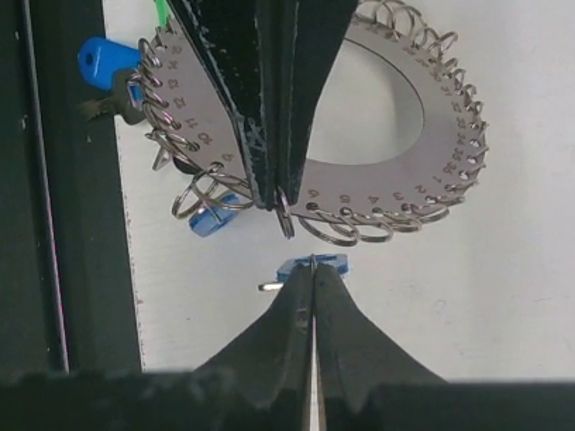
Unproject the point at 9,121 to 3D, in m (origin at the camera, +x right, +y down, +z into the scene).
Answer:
(-0.122, -0.041, 0.248)

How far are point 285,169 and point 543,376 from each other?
0.647ft

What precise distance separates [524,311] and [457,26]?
0.483ft

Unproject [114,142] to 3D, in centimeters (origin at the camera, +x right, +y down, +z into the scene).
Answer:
(-7.8, -3.3, 25.4)

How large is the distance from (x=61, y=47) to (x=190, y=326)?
0.457 ft

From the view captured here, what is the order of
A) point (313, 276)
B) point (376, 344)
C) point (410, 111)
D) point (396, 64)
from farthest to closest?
point (410, 111), point (396, 64), point (313, 276), point (376, 344)

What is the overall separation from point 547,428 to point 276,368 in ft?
0.179

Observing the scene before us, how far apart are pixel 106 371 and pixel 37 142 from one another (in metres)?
0.107

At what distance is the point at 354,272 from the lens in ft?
0.852

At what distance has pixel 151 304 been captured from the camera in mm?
252

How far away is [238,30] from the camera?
11.4cm

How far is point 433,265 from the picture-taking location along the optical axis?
0.867 ft

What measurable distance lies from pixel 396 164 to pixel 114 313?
145mm

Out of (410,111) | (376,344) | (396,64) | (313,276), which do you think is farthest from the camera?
(410,111)

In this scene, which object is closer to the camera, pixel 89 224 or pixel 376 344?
pixel 376 344

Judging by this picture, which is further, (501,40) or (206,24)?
(501,40)

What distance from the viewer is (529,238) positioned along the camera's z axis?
269 mm

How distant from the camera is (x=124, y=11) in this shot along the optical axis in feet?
0.841

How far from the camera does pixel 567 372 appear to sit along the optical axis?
0.269 metres

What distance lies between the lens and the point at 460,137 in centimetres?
20.5

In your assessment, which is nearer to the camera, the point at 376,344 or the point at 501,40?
the point at 376,344

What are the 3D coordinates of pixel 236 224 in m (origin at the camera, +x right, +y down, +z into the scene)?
(-0.024, 0.004, 0.257)

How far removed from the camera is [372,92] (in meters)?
0.264
